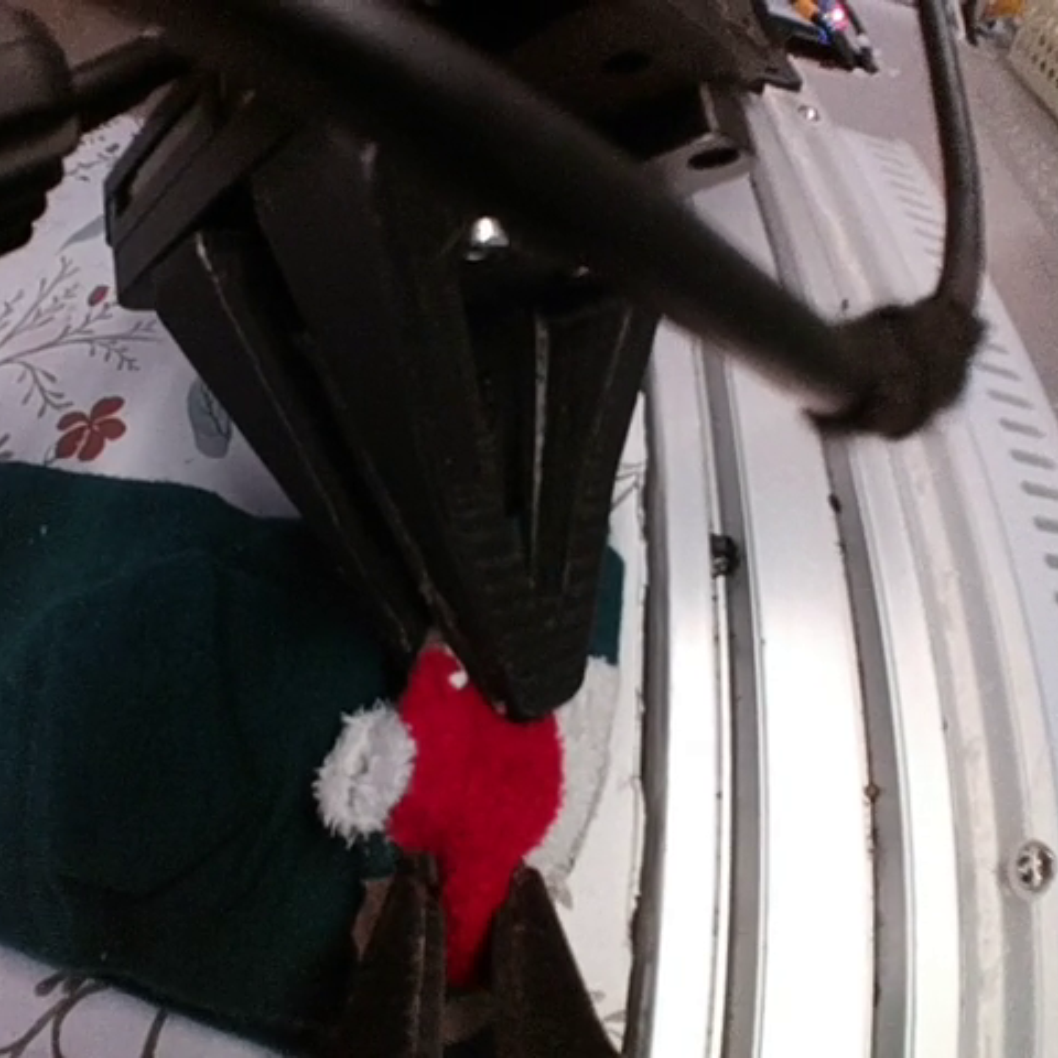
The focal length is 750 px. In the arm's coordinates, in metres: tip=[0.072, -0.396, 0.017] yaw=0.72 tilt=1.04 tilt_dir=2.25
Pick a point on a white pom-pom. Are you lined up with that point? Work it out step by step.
White pom-pom: at (364, 776)
Where the gripper would land if lowered vertically: (469, 899)
Offset right in the picture ≈ -0.014 m
Offset up in the picture ≈ 0.015 m
Picture right, in the arm's axes = (cos(yaw), sin(yaw)) = (cos(0.72), sin(0.72)) = (0.752, 0.659)
Picture up, in the arm's axes = (-sin(yaw), cos(yaw)) = (-0.659, 0.752)
Move = offset right * picture right + offset up * picture up = -0.014 * (0.752, 0.659) + 0.015 * (-0.659, 0.752) = (-0.020, 0.002) m
Goal = tip + move = (0.072, -0.396) + (-0.020, 0.002) = (0.052, -0.394) m
Length of the move = sqrt((-0.020)^2 + 0.002^2) = 0.02010 m
Lined up (within 0.02 m)? 0.02010 >= 0.02, so no
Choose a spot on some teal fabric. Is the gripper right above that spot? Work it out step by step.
Teal fabric: at (60, 693)
Where the gripper would land if lowered vertically: (469, 899)
Offset right in the picture ≈ -0.063 m
Offset up in the picture ≈ 0.026 m
Picture right, in the arm's axes = (cos(yaw), sin(yaw)) = (cos(0.72), sin(0.72)) = (0.752, 0.659)
Picture up, in the arm's axes = (-sin(yaw), cos(yaw)) = (-0.659, 0.752)
Move = offset right * picture right + offset up * picture up = -0.063 * (0.752, 0.659) + 0.026 * (-0.659, 0.752) = (-0.065, -0.022) m
Goal = tip + move = (0.072, -0.396) + (-0.065, -0.022) = (0.007, -0.418) m
Length of the move = sqrt((-0.065)^2 + (-0.022)^2) = 0.069 m
Lined up (within 0.02 m)? 0.069 >= 0.02, so no
